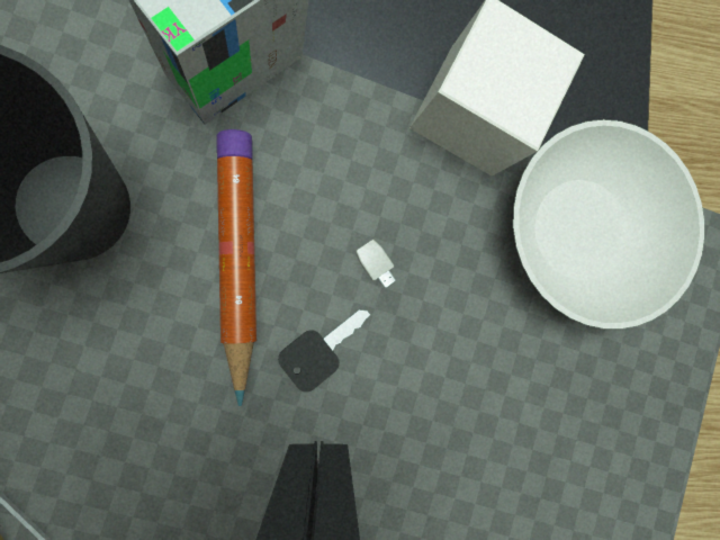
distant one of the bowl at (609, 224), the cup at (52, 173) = The bowl.
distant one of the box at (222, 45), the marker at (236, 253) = The marker.
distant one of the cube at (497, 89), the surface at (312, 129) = The surface at (312, 129).
